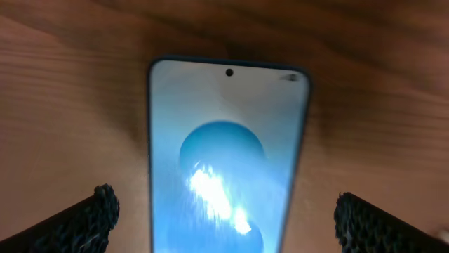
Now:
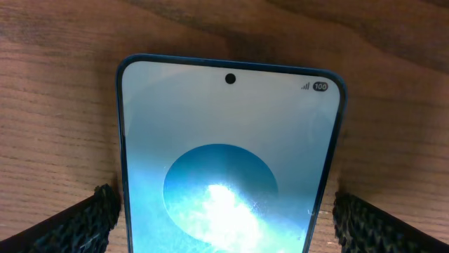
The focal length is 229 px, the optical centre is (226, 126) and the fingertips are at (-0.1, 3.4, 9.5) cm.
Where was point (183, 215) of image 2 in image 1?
[192, 186]
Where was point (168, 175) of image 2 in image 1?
[183, 146]
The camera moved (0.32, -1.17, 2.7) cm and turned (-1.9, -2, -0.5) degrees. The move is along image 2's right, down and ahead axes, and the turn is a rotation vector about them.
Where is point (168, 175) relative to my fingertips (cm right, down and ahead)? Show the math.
Match in image 1: (183, 146)
Lens distortion: small
Without the rotation = (183, 146) rotated by (1.9, 2, 0.5) degrees = (191, 138)
Disparity in y = 138 − 175 = -37 px
Pixels from centre = 138 − 126 = 12 px
Depth = (focal length × move down − pixels from centre × move ahead) / disparity = (229 × (-1.17) − 12 × 2.7) / (-37) = (-267.93 − 32.4) / (-37) = -300.33 / (-37) = 8.1 cm
Right of the camera = (x − centre x) × depth / focal length = (168 − 226) × 8.1 / 229 = -2.1 cm
Down from the camera = (y − centre y) × depth / focal length = (175 − 126) × 8.1 / 229 = 1.7 cm
From the fingertips = (right, down, depth) − fingertips = (-2.1, 1.7, 8.1) − (-0.1, 3.4, 9.5) = (-2.0, -1.7, -1.4) cm
If I closed now, would that point be between the fingertips? no
